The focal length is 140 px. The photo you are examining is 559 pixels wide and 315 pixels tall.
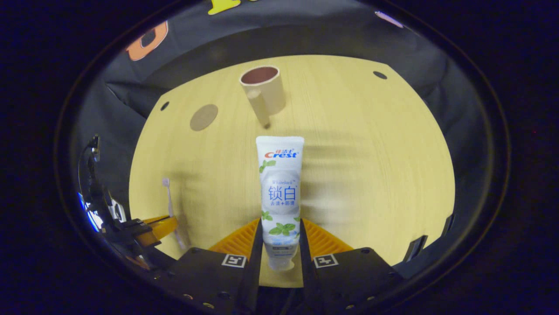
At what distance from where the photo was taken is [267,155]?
0.398 feet

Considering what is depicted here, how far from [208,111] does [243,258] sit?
1.270 ft

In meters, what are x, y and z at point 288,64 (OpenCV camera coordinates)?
(0.029, -0.374, 0.369)

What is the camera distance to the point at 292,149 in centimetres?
12.3

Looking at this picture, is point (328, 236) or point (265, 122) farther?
point (265, 122)

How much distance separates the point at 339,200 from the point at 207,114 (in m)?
0.384

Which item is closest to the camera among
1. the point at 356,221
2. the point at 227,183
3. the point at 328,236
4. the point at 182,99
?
the point at 328,236

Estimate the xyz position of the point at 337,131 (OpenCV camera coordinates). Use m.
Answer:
(0.108, -0.064, 0.243)

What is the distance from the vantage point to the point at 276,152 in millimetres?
122

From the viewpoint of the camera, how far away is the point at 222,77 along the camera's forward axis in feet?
1.299

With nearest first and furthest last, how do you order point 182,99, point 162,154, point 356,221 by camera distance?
point 356,221 < point 162,154 < point 182,99

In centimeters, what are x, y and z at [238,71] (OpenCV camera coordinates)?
(-15.2, -36.9, 39.2)

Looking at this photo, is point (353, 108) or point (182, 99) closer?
point (353, 108)

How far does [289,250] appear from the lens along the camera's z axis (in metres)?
0.107

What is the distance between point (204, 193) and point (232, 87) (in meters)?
0.344

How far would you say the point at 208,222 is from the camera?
21.4 centimetres

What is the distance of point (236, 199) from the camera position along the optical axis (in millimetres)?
224

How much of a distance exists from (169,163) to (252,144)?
0.248 metres

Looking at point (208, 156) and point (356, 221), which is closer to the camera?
point (356, 221)

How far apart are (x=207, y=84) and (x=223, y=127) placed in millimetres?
303

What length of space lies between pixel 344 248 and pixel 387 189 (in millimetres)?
177

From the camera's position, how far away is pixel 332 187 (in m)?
0.207

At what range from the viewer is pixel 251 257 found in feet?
0.237
